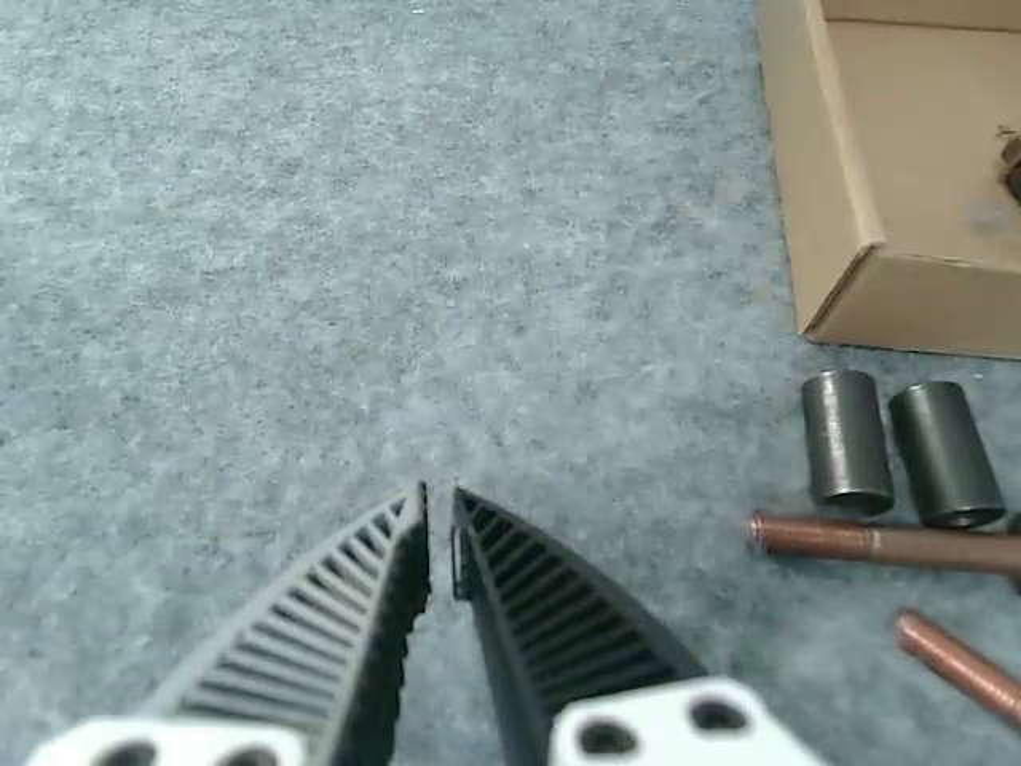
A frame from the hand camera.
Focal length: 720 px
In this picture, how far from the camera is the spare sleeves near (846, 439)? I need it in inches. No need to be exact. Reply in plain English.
From the lens, the spare sleeves near (846, 439) is about 7 in away.

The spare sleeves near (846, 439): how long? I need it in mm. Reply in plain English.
A ruler laid along the spare sleeves near (846, 439) would read about 34 mm.

